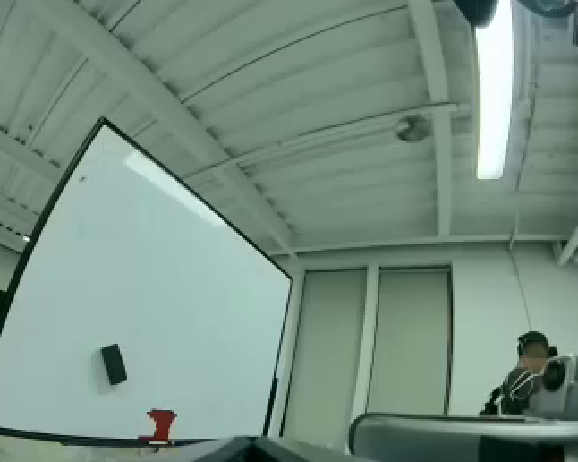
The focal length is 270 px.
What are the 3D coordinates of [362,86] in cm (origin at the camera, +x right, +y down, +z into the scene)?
(45.6, -90.5, 167.8)

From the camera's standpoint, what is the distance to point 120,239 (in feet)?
2.19

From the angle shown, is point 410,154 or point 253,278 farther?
point 410,154

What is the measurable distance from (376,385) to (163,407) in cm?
209.7

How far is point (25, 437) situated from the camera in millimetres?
305

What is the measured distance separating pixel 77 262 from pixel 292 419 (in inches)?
95.46

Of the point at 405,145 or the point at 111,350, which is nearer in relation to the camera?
the point at 111,350

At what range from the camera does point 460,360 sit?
1.92 m

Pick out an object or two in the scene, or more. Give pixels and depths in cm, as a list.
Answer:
- eraser (113, 362): 53.3 cm

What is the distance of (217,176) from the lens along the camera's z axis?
2.20m

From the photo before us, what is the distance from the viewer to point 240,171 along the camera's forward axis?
2.38 meters

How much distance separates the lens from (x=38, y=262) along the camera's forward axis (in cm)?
46.5

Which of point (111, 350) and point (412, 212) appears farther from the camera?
point (412, 212)

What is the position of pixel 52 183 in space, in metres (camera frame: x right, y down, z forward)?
(-2.745, -0.746, 2.622)

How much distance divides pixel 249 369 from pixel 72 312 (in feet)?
2.45

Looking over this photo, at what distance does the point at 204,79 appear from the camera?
5.786 ft

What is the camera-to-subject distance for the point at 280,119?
77.41 inches

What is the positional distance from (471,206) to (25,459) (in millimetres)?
4650
